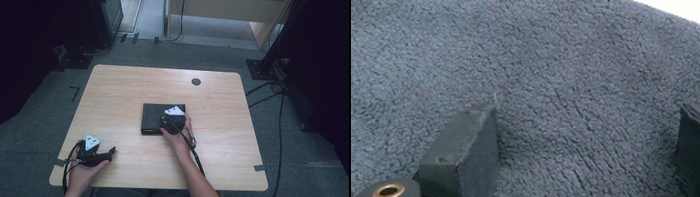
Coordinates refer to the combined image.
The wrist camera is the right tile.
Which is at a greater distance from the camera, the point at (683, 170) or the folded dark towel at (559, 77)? folded dark towel at (559, 77)
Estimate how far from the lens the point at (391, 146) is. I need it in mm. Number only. 106
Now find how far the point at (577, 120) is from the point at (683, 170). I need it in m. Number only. 0.035
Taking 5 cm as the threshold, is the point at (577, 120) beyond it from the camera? yes
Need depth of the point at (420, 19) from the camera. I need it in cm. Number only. 15.4
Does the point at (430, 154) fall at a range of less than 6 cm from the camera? no
